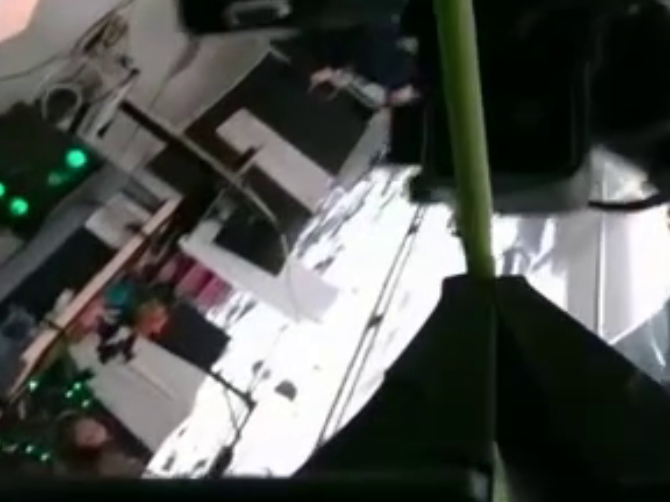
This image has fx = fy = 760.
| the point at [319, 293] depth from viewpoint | 192.1 inches. |
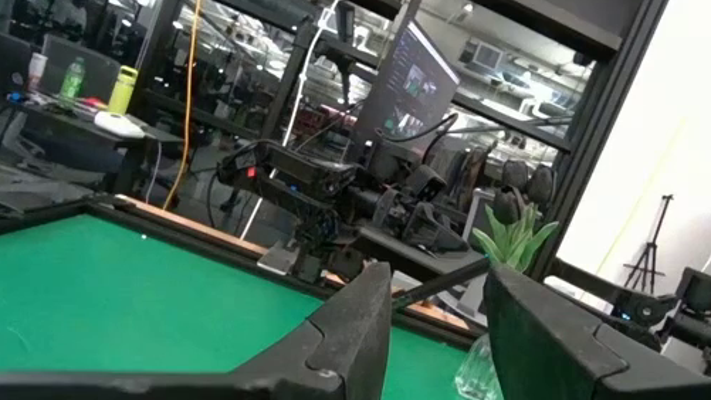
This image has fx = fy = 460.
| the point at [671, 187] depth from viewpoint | 116.9 inches. |
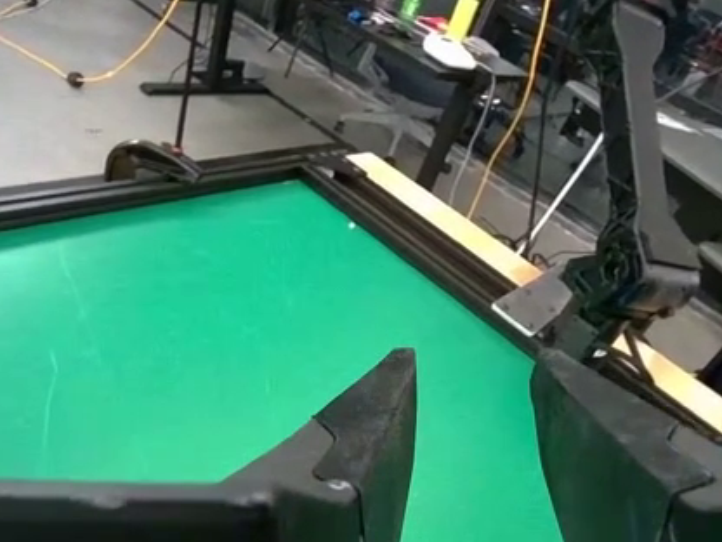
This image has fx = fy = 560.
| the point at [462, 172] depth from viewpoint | 118.8 inches. |
